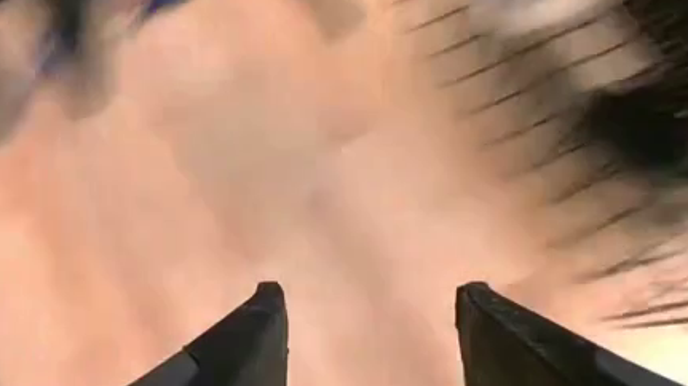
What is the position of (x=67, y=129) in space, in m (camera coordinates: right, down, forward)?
(-0.263, -0.060, 0.483)

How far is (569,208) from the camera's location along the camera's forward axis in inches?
17.57

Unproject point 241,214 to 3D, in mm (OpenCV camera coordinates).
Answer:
(-91, 19, 455)

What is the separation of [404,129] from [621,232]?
20.2 centimetres

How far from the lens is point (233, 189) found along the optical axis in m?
0.46

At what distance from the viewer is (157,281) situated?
440mm

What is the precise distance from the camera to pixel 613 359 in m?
0.07

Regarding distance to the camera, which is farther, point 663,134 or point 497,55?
point 497,55

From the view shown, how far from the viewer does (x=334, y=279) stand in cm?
43.6

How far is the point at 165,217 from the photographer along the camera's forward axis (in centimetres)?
45.6

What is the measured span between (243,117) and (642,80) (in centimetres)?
33.7

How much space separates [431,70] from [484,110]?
61 mm

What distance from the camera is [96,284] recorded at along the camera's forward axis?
44.1 cm

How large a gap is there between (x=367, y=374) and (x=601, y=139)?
28.7 centimetres

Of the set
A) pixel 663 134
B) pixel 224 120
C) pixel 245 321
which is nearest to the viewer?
pixel 245 321

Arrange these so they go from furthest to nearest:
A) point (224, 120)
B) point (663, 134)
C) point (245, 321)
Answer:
1. point (224, 120)
2. point (663, 134)
3. point (245, 321)

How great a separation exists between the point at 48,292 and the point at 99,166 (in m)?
0.12

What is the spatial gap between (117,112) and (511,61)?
37.3cm

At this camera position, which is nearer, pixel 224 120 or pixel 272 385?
pixel 272 385

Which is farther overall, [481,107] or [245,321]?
[481,107]

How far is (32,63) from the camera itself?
1.653 ft

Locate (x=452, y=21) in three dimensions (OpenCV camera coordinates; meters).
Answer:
(0.102, -0.163, 0.501)

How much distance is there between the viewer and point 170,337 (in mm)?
426
